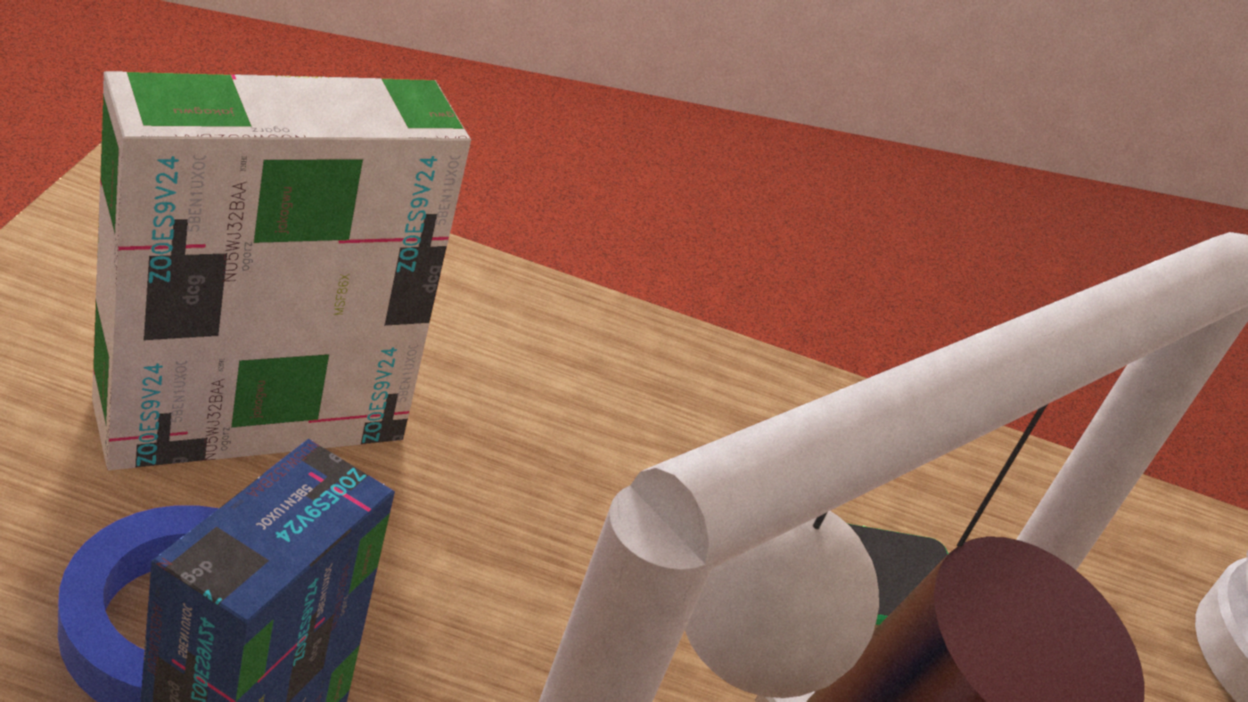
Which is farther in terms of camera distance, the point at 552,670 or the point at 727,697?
the point at 727,697

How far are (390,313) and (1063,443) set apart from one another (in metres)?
1.95

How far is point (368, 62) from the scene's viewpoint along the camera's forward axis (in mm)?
2851

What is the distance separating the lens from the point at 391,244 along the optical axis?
70.2 cm

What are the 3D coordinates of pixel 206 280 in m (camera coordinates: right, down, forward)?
(-0.204, -0.035, 0.670)

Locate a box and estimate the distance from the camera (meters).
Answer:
(266, 260), 0.677 meters

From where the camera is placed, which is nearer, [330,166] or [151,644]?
[151,644]

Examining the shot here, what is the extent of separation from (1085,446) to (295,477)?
0.30 m

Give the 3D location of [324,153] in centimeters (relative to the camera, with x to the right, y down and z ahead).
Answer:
(-14.2, -9.4, 64.9)

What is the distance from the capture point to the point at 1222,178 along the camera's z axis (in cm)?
338.7

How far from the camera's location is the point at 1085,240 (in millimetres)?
3085

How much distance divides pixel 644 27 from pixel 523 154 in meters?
0.46

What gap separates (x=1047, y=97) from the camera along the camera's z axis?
3.19 meters

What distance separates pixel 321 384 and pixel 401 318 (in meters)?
0.06

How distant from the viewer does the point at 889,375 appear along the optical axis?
0.36m

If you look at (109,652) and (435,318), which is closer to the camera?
(109,652)

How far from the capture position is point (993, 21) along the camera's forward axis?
304.7cm

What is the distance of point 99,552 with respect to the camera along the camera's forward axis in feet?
2.15
